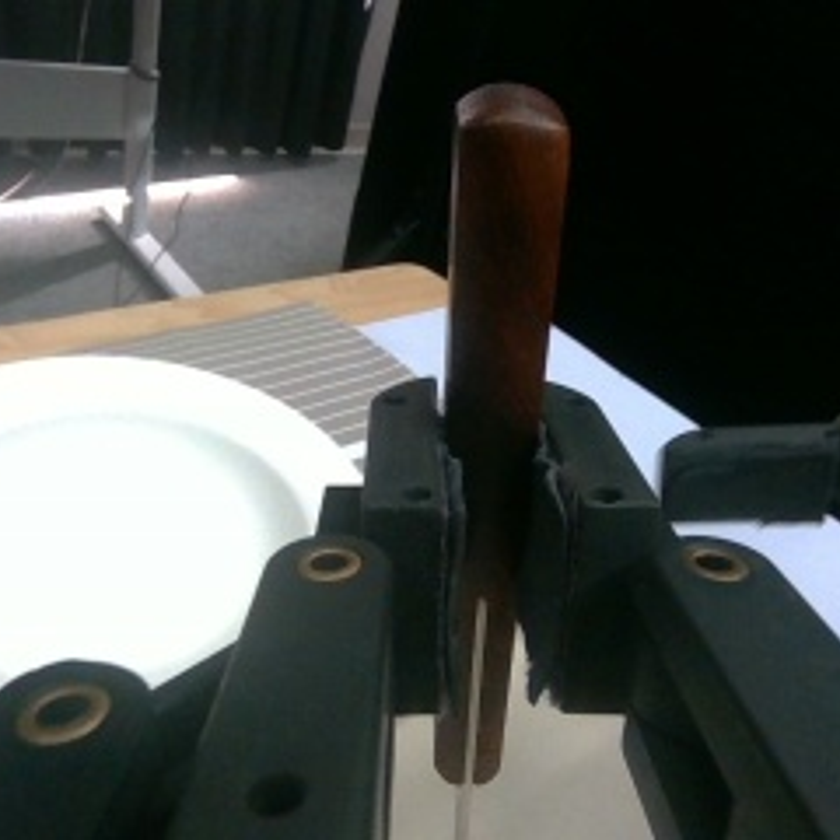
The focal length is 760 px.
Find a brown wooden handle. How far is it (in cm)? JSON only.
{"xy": [512, 152], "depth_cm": 7.4}
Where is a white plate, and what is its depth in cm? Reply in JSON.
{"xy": [43, 519], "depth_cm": 31.9}
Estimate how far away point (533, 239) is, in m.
0.08
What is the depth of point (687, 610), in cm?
6.5
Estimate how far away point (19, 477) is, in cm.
32.6
